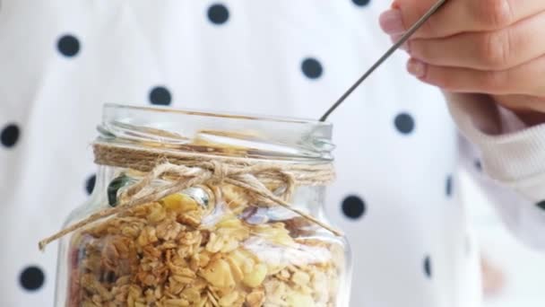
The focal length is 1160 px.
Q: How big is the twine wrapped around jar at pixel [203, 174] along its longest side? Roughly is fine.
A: 10 centimeters.
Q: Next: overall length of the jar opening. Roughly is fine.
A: 8 centimeters.
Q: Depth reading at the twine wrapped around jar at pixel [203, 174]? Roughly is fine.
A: 39 centimeters.
